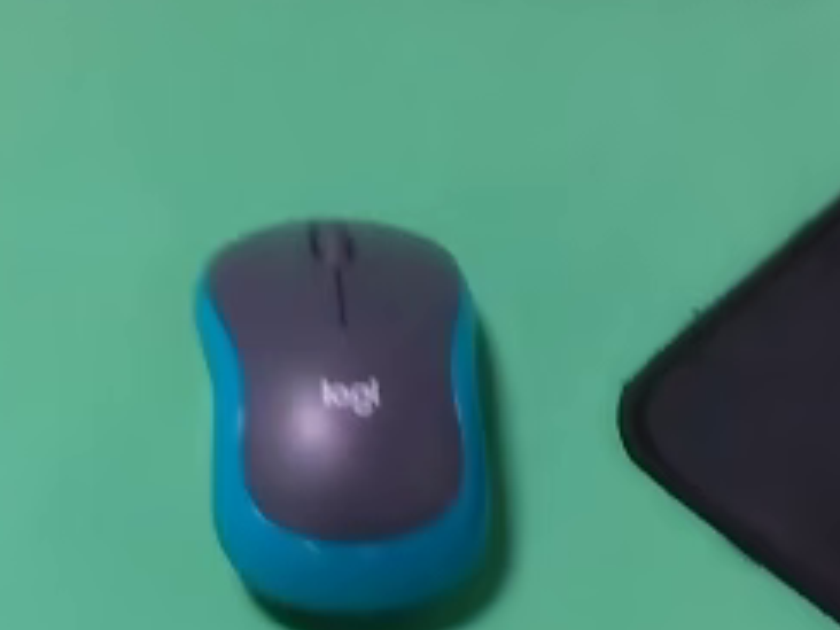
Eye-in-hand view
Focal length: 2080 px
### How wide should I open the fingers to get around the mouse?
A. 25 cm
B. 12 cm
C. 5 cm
C

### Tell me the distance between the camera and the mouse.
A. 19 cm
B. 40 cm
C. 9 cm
B

